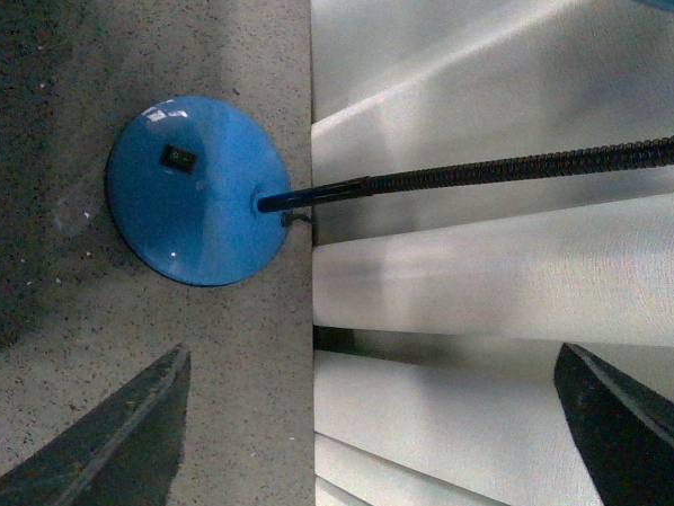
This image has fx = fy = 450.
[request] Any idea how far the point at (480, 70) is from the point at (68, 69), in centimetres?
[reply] ~25.7 cm
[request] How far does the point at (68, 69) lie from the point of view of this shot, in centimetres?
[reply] About 28.1 cm.
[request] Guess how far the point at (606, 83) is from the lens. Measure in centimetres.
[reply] 22.9 cm.
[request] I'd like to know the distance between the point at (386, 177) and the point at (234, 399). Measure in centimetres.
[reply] Around 21.0 cm.
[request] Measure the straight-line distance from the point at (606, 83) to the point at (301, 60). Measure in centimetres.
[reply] 26.8 cm or so.
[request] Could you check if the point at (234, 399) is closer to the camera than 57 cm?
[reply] Yep.
